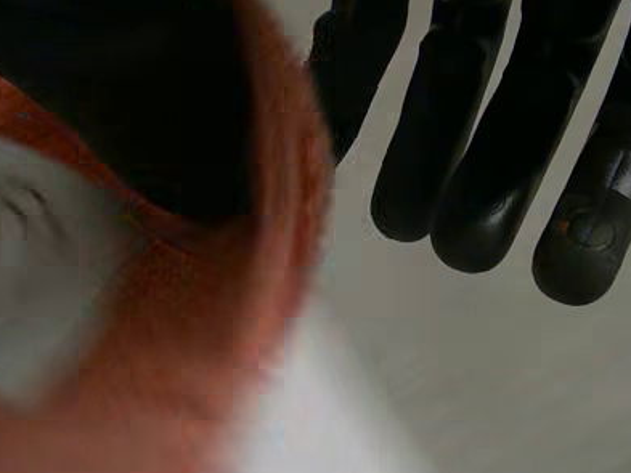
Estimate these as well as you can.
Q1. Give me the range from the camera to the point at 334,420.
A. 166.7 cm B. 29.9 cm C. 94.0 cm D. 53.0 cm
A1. D

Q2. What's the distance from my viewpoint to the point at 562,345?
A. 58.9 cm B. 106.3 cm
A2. A

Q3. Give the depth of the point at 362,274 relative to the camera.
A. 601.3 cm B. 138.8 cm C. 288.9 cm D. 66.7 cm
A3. D

